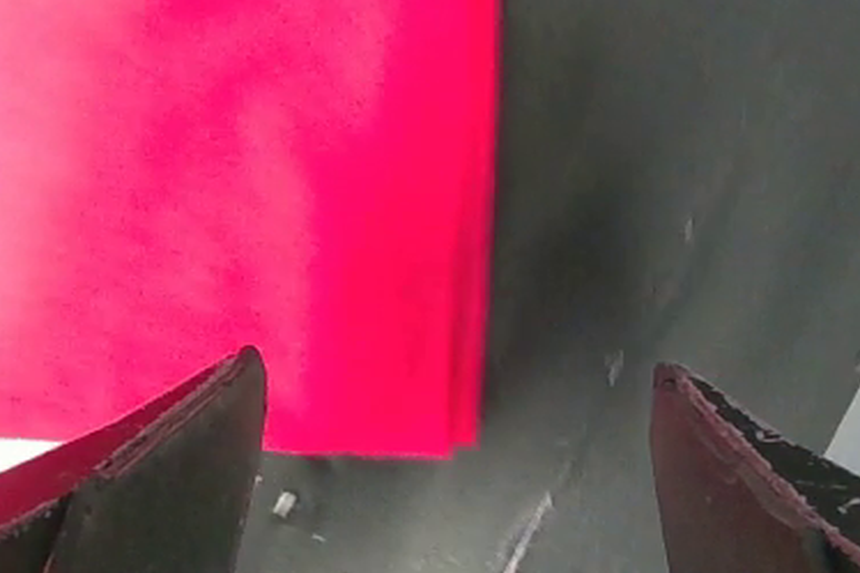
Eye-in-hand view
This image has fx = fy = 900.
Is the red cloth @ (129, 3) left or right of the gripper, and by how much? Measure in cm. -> left: 6.8 centimeters
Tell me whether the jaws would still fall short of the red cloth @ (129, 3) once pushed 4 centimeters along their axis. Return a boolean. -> true
